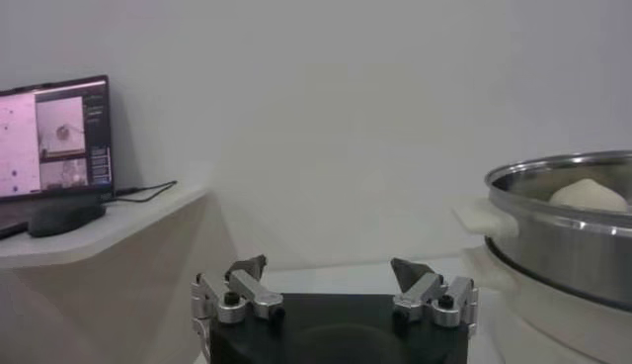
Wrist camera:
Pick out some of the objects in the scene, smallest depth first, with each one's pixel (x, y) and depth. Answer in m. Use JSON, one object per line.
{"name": "metal steamer pot", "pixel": [567, 271], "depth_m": 0.259}
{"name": "white steamed bun", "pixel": [584, 193], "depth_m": 0.391}
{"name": "black computer mouse", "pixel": [56, 220], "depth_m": 0.439}
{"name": "laptop", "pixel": [55, 142], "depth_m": 0.680}

